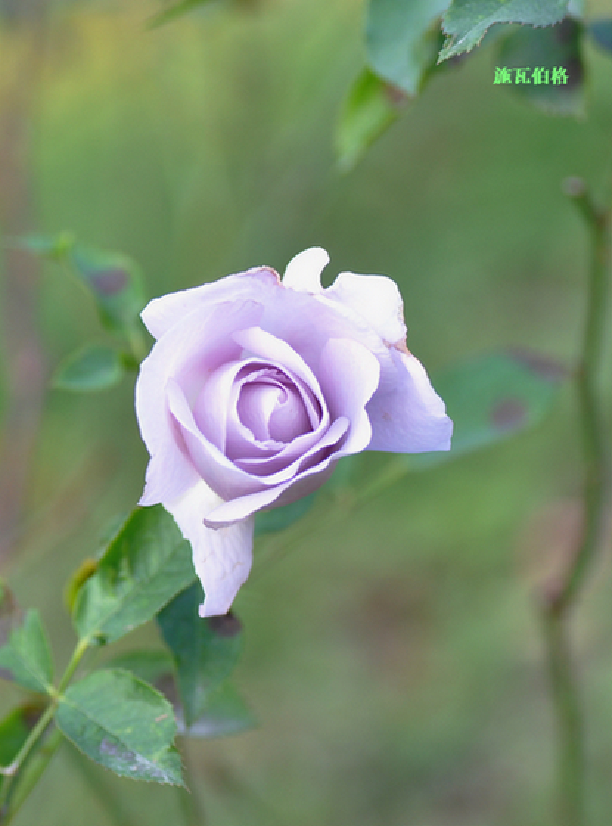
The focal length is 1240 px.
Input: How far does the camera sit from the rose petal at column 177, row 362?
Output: 11.2 in
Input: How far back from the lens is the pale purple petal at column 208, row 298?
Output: 11.1 in
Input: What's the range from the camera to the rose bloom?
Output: 11.3 in
